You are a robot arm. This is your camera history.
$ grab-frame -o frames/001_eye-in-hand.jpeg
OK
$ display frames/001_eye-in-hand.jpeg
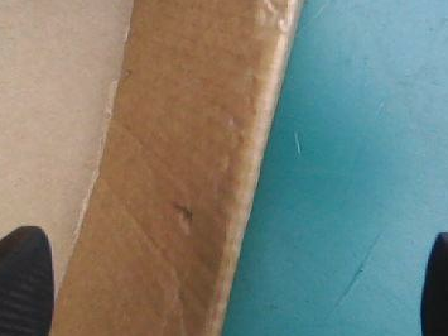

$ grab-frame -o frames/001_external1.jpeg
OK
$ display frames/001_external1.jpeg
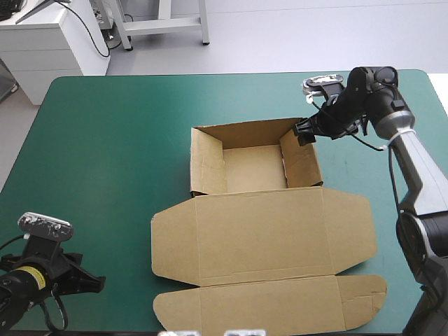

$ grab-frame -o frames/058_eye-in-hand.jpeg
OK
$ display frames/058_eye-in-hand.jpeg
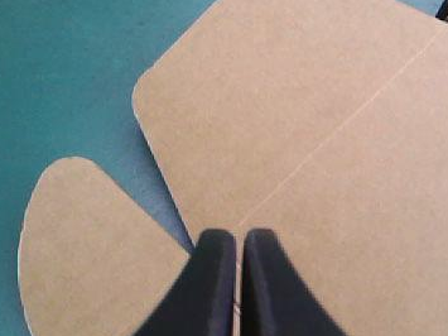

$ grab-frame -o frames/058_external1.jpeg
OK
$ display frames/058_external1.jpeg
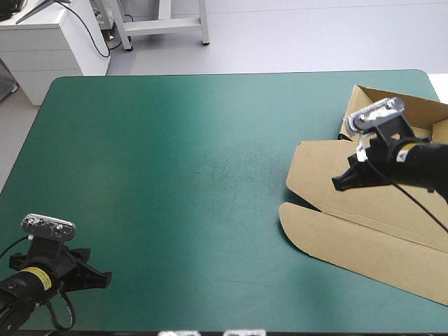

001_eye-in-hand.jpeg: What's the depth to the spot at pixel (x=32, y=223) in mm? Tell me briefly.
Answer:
That's 259mm.
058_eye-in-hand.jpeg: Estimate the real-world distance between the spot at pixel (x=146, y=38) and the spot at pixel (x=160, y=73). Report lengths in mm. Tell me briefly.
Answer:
Just about 27mm.
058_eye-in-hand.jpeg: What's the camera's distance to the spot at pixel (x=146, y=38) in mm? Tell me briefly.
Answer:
396mm.
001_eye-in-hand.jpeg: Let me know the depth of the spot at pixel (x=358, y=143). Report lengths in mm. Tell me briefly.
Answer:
Approximately 238mm.
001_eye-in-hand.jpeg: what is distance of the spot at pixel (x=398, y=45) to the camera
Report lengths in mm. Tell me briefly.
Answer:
231mm from the camera.
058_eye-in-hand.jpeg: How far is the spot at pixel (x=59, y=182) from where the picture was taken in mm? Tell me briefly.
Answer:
About 369mm.
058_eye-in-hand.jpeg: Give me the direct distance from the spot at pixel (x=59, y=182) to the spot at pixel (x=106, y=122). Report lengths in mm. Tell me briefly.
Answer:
I get 46mm.
